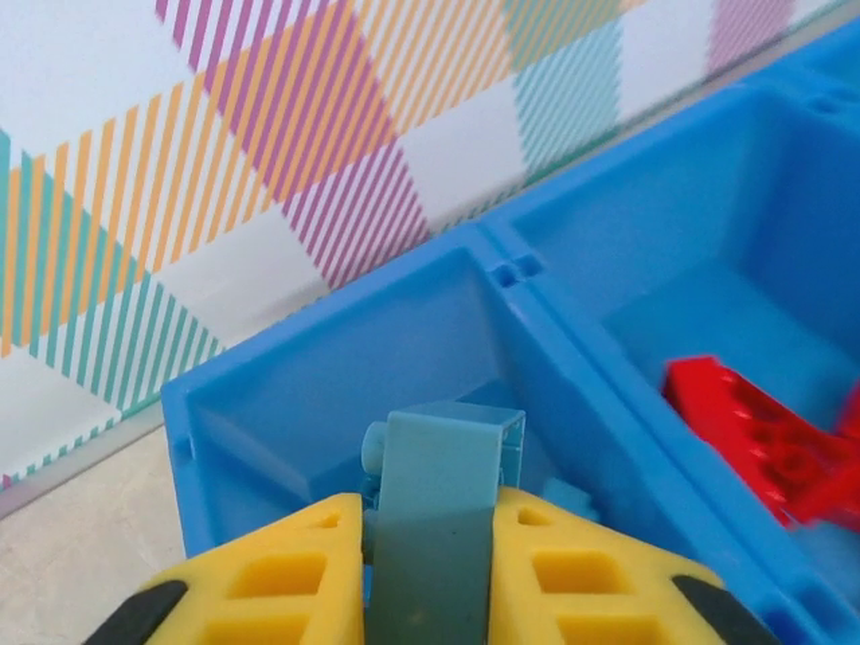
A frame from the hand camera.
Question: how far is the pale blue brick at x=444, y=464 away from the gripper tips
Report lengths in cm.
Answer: 1.6

